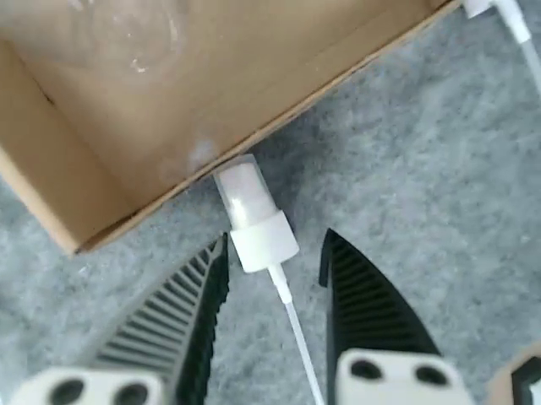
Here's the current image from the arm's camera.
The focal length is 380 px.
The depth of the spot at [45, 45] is 14.0 centimetres.
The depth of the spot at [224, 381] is 15.9 centimetres.
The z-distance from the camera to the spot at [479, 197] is 14.7 centimetres.
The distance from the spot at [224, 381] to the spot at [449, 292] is 9.8 centimetres.
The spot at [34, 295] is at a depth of 15.5 centimetres.
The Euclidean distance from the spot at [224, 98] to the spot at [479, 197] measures 10.4 centimetres.
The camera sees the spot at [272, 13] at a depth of 13.8 centimetres.
